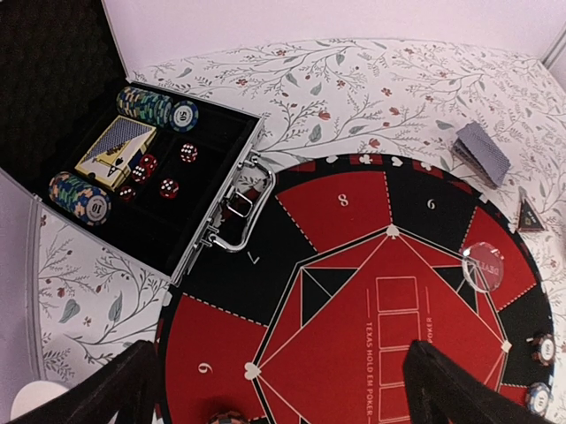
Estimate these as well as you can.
The distance from the camera to the case @ (62, 66) is 0.242 m.
Aligning the TCP with the case @ (62, 66) requires a shift to the left.
The gripper's vertical error to the case @ (62, 66), expressed in its own frame, is 0.122 m up.
